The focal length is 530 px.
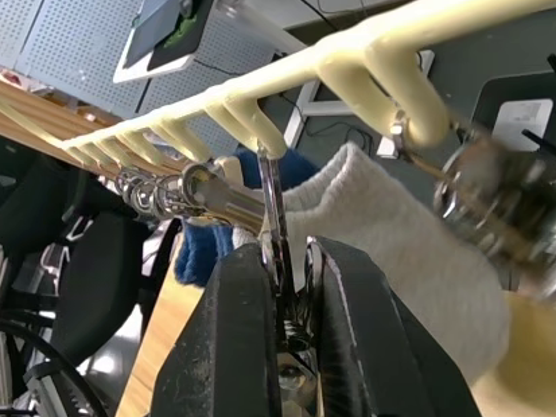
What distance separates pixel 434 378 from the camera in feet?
0.217

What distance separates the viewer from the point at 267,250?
94 millimetres

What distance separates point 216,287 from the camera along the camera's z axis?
3.10 inches

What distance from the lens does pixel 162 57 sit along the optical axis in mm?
1109

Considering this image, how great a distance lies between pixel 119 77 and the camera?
132.3cm

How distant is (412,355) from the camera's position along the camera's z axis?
68 millimetres

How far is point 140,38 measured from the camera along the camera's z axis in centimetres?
127.0

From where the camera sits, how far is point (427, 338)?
0.072 meters

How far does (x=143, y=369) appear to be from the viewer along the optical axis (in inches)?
25.19

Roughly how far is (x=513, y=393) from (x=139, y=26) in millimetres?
1265

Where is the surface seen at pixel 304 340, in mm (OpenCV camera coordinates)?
(5, 23, 93)

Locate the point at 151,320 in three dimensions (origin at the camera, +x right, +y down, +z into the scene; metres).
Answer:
(-0.165, 0.147, 0.677)

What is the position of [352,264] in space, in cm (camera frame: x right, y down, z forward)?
(1.2, 0.9, 8.5)
